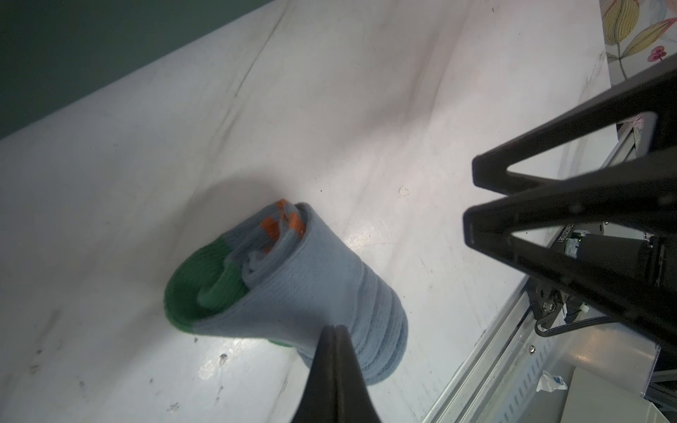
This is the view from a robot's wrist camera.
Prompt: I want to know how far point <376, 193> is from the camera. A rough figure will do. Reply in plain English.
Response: It's about 18 centimeters away.

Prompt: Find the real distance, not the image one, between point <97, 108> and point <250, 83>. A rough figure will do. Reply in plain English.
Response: I'd say 7 centimeters.

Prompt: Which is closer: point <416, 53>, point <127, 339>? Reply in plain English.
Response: It looks like point <127, 339> is nearer.

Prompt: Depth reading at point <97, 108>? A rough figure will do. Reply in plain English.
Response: About 10 centimeters from the camera.

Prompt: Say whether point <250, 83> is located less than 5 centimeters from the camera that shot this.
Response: no

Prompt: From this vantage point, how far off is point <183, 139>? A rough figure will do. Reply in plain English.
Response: 12 centimeters.

